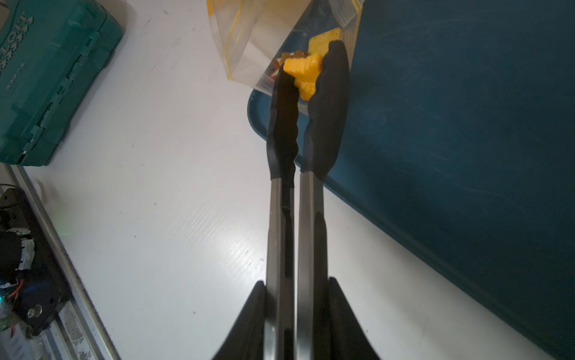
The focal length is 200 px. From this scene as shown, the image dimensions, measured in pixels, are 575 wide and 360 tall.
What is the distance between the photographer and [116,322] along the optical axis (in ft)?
0.763

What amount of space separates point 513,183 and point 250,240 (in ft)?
0.745

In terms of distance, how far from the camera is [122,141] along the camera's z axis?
0.274m

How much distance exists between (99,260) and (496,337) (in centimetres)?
40.6

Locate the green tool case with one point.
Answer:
(47,77)

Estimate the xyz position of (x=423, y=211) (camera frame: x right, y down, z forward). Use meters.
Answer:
(0.110, 0.027, 0.168)

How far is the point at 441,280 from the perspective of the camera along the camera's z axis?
0.530ft

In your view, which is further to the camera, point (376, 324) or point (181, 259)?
point (181, 259)

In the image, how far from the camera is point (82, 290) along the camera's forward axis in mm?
253

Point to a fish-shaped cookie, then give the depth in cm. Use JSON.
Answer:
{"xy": [303, 74], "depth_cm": 11.9}

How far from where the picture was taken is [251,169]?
21.8 centimetres

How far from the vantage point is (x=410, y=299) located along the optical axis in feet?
0.541

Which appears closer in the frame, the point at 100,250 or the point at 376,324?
the point at 376,324

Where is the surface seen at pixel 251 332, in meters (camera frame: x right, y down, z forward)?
(-0.013, 0.047, 0.066)

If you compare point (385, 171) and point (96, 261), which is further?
point (96, 261)

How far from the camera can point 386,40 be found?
19.7cm

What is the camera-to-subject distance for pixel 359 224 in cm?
18.3

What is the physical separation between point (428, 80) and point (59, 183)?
484mm

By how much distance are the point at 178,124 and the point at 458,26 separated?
0.310 m
